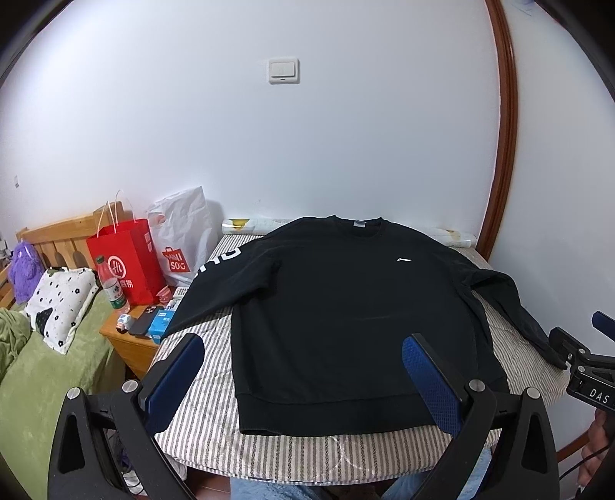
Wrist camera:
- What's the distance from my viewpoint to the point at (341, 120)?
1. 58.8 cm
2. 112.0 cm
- 1. 58.8 cm
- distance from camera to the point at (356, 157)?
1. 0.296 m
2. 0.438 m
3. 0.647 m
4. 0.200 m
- 3. 0.647 m
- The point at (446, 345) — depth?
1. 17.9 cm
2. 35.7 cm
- 2. 35.7 cm
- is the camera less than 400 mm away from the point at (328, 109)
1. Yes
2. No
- 2. No
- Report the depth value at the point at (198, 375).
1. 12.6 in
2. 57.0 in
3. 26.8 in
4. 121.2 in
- 1. 12.6 in
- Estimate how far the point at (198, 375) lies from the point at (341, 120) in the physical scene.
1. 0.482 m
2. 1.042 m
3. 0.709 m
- 3. 0.709 m
